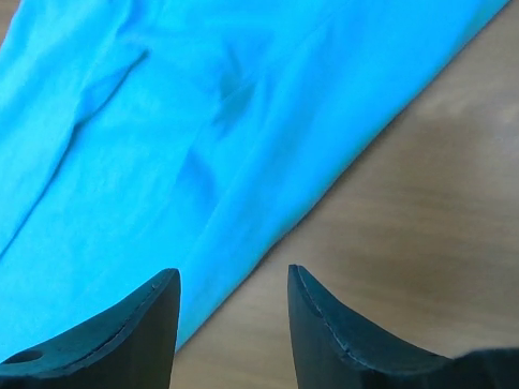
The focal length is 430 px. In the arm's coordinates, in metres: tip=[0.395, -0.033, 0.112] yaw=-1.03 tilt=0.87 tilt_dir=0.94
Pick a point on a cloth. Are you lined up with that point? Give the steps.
Cloth: pixel (167, 110)
Spot straight below the gripper: (305, 244)
Offset right in the picture: about -0.076 m
Offset up in the picture: about 0.074 m
Picture right, in the arm's axes = (cos(yaw), sin(yaw)) = (cos(-1.03), sin(-1.03)) = (0.515, -0.857)
Picture up, in the arm's axes = (-sin(yaw), cos(yaw)) = (0.857, 0.515)
Move = offset right * picture right + offset up * picture up = -0.076 * (0.515, -0.857) + 0.074 * (0.857, 0.515) = (0.024, 0.103) m
New position = tip + move = (0.395, -0.033) + (0.024, 0.103) = (0.419, 0.070) m
Length of the move = sqrt(0.024^2 + 0.103^2) = 0.106 m
Lined up (within 0.02 m)? 0.106 >= 0.02, so no
